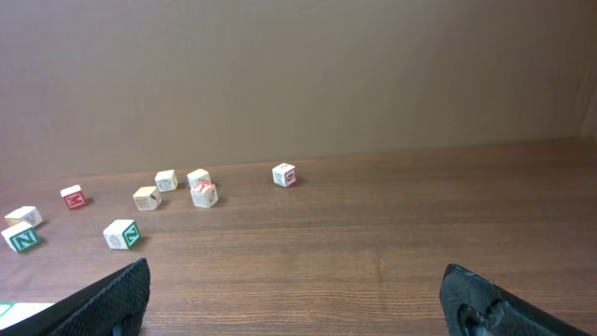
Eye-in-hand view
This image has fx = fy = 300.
Input: Is the surface at (76,316) or the plain wall seen at (298,76) the nearer one?
Output: the surface at (76,316)
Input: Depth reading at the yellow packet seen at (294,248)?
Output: no yellow packet in this image
Input: What's the z-distance of the surface at (212,253) from the camera?
Output: 393 mm
Input: How far away does the surface at (507,49) sit from the point where this was shot?
Output: 536 mm
